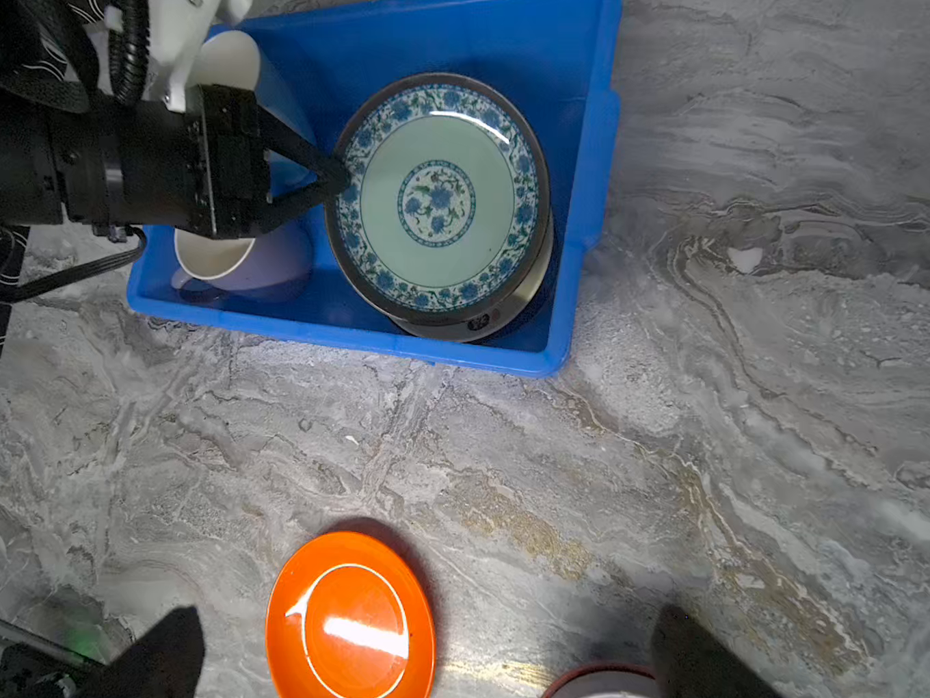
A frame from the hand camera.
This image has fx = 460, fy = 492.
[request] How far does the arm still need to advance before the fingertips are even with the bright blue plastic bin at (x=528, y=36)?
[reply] 13.3 inches
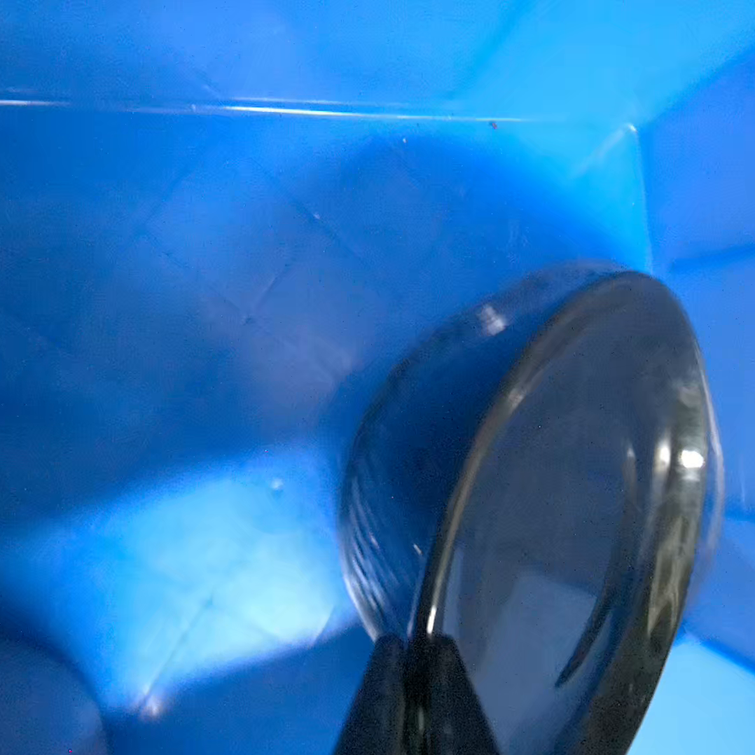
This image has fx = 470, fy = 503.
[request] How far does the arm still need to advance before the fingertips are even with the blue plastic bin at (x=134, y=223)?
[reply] 3.0 inches
